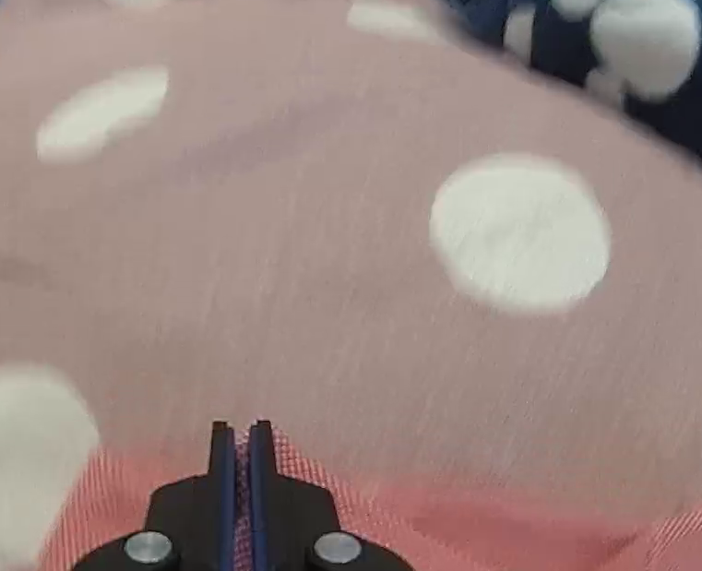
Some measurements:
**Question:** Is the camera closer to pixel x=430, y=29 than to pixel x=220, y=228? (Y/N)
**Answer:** N

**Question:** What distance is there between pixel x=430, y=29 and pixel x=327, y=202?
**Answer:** 174 millimeters

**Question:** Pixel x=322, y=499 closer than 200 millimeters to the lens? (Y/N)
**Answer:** Y

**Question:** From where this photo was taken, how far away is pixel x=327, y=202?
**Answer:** 200 millimeters

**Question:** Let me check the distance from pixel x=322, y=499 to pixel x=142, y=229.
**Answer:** 131 millimeters

